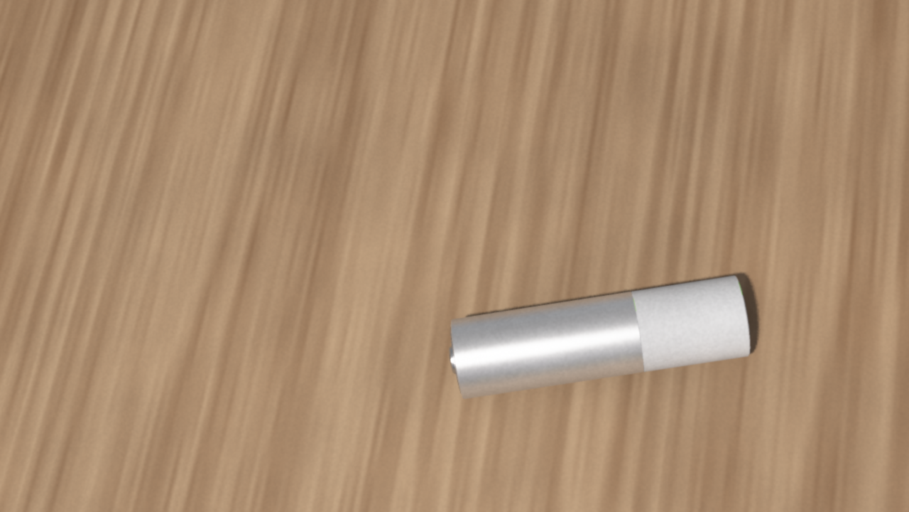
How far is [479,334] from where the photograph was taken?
0.312 meters

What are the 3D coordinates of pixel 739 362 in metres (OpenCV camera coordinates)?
(0.065, 0.024, 0.320)

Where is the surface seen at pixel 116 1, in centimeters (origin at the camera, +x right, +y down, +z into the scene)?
(-9.1, -6.8, 37.7)

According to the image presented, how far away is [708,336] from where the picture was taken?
12.07 inches

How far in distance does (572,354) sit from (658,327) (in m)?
0.020

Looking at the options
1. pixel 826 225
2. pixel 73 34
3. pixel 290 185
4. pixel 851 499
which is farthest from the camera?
pixel 73 34

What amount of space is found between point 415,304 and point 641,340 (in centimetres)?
5.8

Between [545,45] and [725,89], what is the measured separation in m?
0.046

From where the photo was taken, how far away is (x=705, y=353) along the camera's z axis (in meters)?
0.309

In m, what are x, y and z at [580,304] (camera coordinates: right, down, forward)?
(0.028, 0.011, 0.313)

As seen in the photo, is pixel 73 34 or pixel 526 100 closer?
pixel 526 100

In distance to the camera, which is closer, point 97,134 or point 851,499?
point 851,499

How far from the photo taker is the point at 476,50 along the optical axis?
1.173 feet

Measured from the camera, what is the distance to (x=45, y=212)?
357 millimetres

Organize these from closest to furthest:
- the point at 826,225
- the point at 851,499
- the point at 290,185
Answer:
the point at 851,499, the point at 826,225, the point at 290,185

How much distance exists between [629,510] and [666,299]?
0.048 meters

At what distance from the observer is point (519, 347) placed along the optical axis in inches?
12.18

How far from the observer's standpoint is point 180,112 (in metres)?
0.362

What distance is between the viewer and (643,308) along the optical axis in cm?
30.9

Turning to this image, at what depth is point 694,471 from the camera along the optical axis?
31.3 cm
